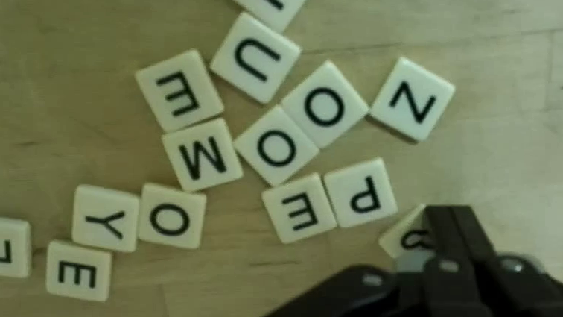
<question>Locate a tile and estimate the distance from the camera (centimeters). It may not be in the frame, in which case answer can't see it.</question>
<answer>(404, 236), 17 cm</answer>
